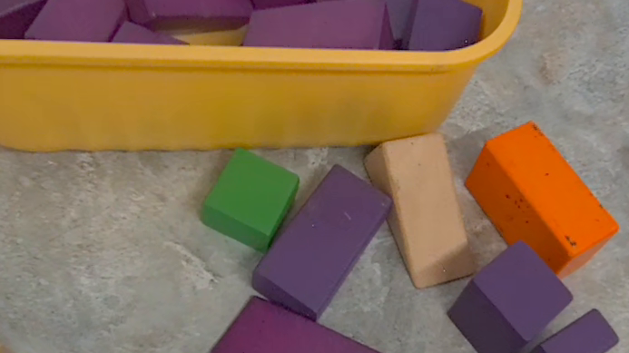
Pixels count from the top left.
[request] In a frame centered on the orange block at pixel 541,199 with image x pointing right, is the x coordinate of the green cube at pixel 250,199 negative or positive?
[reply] Negative
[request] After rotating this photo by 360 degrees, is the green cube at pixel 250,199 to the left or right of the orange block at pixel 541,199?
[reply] Left
